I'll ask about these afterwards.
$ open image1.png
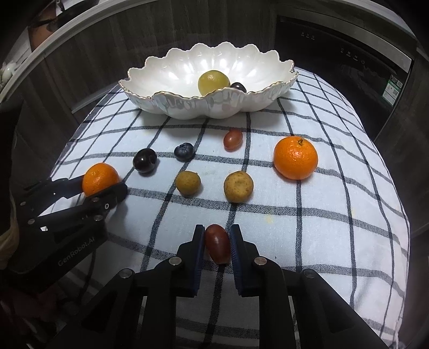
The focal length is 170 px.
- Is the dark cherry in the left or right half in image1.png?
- Left
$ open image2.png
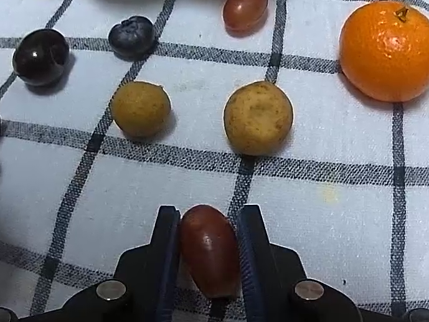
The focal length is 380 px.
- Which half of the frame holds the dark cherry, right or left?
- Left
